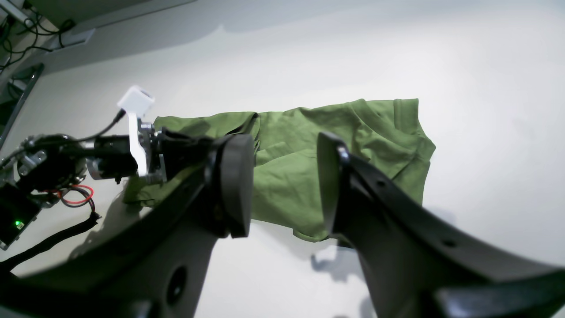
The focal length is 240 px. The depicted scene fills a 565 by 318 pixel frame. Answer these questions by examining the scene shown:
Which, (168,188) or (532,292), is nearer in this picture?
(532,292)

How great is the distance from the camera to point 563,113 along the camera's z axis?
0.907 ft

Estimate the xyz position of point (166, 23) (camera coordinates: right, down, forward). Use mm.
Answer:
(-301, -349, 618)

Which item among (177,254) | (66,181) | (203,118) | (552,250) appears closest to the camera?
(177,254)

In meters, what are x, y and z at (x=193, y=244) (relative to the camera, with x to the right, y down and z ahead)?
(-0.028, 0.027, 0.076)

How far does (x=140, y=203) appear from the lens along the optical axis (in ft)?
1.340

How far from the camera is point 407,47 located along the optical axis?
1.235ft

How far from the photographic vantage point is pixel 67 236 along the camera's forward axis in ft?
1.389

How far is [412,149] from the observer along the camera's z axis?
0.292 meters

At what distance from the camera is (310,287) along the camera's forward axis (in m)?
0.285

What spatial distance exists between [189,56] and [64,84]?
0.404m

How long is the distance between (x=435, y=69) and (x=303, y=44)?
224mm

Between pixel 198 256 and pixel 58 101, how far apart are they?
0.805 meters

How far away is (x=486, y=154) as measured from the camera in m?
0.283

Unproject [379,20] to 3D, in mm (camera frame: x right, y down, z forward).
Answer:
(166, -240, 416)

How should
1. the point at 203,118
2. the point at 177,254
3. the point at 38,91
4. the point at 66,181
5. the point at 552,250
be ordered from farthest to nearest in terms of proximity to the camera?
the point at 38,91 > the point at 203,118 > the point at 66,181 > the point at 552,250 > the point at 177,254

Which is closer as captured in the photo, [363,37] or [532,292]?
[532,292]

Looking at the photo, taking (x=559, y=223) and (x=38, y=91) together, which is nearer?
(x=559, y=223)

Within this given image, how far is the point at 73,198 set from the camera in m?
0.459

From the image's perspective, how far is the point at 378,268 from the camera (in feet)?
0.242

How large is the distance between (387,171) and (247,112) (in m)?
0.243

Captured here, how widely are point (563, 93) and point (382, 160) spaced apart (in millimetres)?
230

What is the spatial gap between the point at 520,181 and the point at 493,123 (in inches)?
3.00
